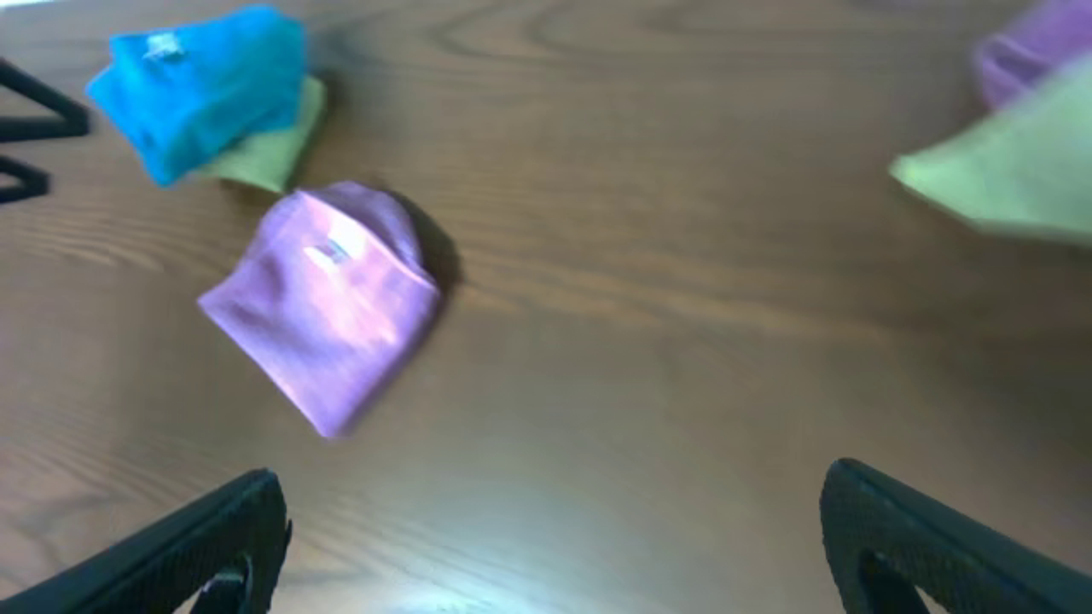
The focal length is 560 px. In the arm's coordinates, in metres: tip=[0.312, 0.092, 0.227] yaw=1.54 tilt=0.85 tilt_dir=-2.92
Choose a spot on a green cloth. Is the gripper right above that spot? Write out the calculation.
Green cloth: pixel (1007, 176)
Going straight down, the gripper lands at: (659, 524)
Gap right in the image ≈ 0.195 m
Gap up in the image ≈ 0.169 m
Image right, in the arm's axes = (cos(yaw), sin(yaw)) = (cos(1.54), sin(1.54)) = (0.031, 1.000)
Image up, in the arm's axes = (-sin(yaw), cos(yaw)) = (-1.000, 0.031)
Move = gap right × image right + gap up × image up = 0.195 × (0.031, 1.000) + 0.169 × (-1.000, 0.031) = (-0.163, 0.200) m
Goal = tip + move = (0.312, 0.092) + (-0.163, 0.200) = (0.149, 0.292) m
Length of the move = √((-0.163)² + 0.200²) = 0.258 m
Lined up (within 0.02 m)? 0.258 ≥ 0.02, so no
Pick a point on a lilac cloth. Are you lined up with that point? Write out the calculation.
Lilac cloth: pixel (325, 301)
Going straight down, the gripper lands at: (659, 524)
Gap right in the image ≈ -0.213 m
Gap up in the image ≈ 0.140 m
Image right, in the arm's axes = (cos(yaw), sin(yaw)) = (cos(1.54), sin(1.54)) = (0.031, 1.000)
Image up, in the arm's axes = (-sin(yaw), cos(yaw)) = (-1.000, 0.031)
Move = gap right × image right + gap up × image up = -0.213 × (0.031, 1.000) + 0.140 × (-1.000, 0.031) = (-0.147, -0.209) m
Goal = tip + move = (0.312, 0.092) + (-0.147, -0.209) = (0.165, -0.117) m
Length of the move = √((-0.147)² + (-0.209)²) = 0.256 m
Lined up (within 0.02 m)? 0.256 ≥ 0.02, so no
